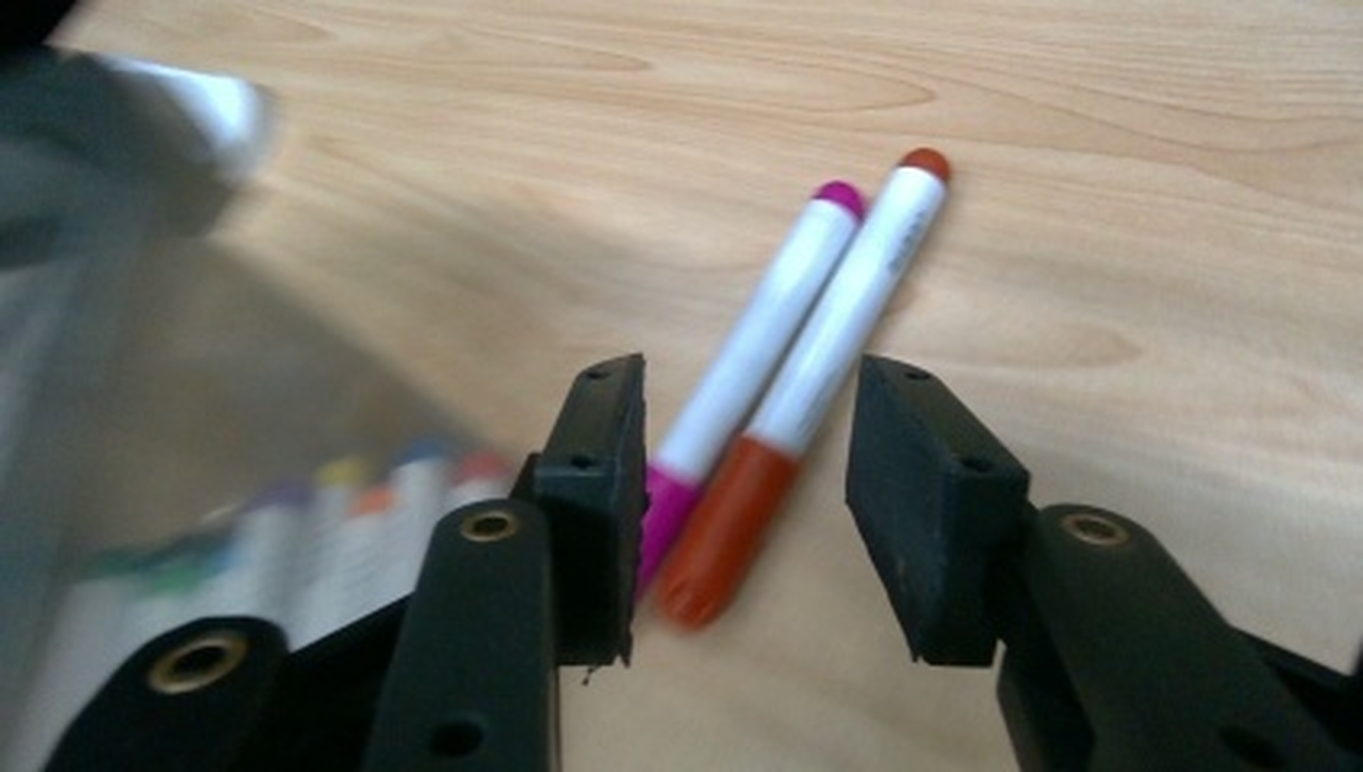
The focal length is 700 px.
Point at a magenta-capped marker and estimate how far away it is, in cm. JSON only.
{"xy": [757, 345], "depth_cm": 17.4}
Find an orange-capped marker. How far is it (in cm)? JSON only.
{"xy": [843, 316], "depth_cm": 16.9}
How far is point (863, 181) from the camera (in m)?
0.197
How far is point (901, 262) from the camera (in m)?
0.172
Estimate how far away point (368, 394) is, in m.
0.230
